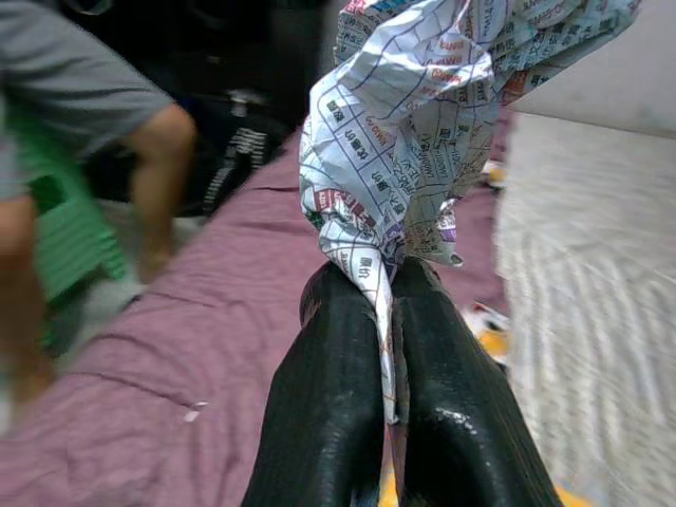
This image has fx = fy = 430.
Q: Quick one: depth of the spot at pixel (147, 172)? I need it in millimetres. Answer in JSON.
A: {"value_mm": 926}
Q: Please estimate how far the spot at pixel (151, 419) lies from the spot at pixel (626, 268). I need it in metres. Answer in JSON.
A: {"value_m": 0.723}
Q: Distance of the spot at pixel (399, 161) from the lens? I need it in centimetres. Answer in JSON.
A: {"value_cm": 8.3}
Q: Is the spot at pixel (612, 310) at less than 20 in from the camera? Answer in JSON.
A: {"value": false}
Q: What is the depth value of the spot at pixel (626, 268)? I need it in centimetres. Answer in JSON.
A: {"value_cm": 69.8}
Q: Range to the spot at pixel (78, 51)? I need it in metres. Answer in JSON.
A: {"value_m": 0.837}
